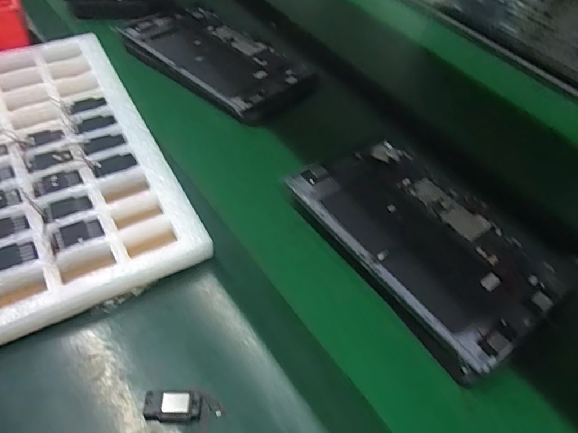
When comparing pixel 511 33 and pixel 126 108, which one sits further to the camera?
pixel 511 33

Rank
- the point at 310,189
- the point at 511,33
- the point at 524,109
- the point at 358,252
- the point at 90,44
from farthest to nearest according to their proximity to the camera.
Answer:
1. the point at 524,109
2. the point at 511,33
3. the point at 90,44
4. the point at 310,189
5. the point at 358,252

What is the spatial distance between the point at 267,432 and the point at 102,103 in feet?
1.240

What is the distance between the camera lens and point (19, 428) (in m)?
0.295

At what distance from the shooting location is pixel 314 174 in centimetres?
46.6

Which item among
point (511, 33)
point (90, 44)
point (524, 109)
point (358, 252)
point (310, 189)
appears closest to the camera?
point (358, 252)

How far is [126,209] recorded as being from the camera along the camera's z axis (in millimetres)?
403

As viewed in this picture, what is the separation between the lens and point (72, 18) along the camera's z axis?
2.265 ft

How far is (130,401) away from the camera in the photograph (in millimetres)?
316

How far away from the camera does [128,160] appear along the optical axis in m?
0.443

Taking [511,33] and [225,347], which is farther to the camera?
[511,33]

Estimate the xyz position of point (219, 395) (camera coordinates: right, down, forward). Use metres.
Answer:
(-0.051, 0.131, 0.324)

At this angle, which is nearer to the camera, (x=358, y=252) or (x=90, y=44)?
(x=358, y=252)

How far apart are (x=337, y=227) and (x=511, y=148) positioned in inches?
27.72

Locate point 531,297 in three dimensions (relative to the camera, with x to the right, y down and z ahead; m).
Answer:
(0.217, 0.072, 0.406)

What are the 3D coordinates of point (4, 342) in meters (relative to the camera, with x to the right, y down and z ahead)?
(-0.215, 0.095, 0.326)

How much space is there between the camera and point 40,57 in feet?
1.722

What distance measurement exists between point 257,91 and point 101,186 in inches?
10.26

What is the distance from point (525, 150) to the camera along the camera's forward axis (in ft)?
3.113

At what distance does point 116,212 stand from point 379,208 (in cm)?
25.7

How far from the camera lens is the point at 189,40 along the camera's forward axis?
0.665 m

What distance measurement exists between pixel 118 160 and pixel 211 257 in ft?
0.476

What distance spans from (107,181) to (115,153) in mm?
39
